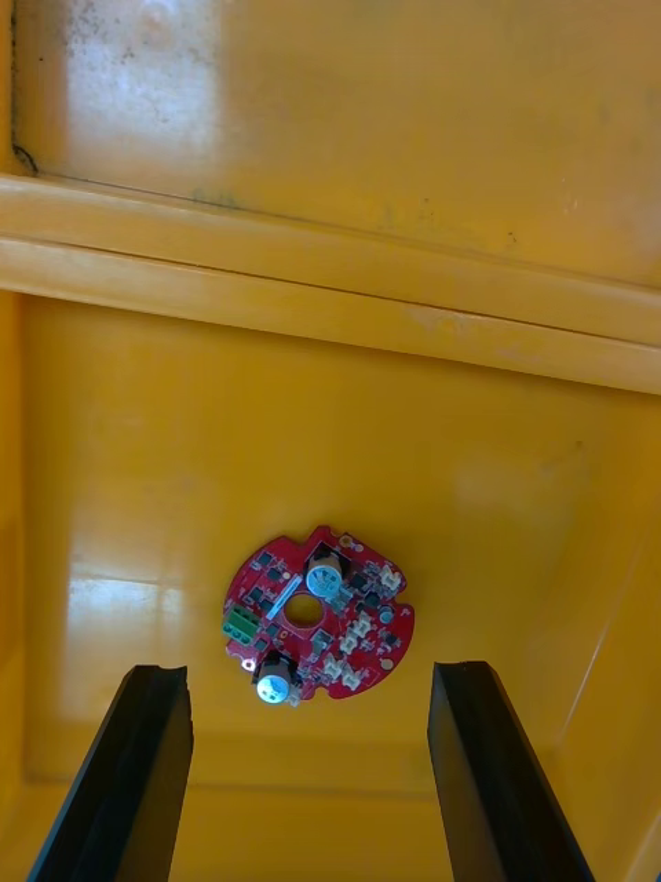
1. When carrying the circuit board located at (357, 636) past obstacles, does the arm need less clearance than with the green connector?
No.
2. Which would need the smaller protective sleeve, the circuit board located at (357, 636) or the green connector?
The green connector.
